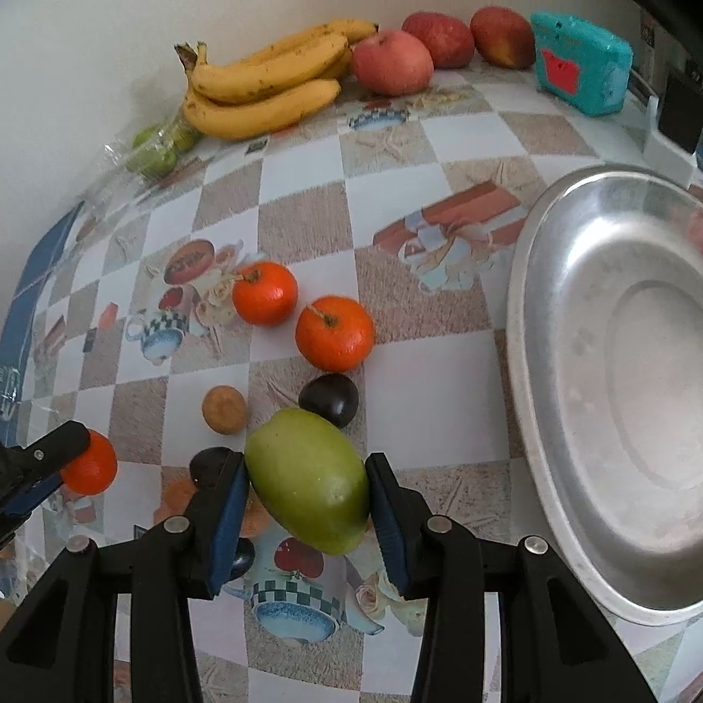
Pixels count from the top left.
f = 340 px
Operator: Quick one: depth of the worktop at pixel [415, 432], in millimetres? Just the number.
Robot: 145
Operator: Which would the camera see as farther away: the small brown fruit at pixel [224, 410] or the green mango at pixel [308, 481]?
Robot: small brown fruit
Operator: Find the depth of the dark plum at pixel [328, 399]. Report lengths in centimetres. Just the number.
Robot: 15
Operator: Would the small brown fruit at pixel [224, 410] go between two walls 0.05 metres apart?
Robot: Yes.
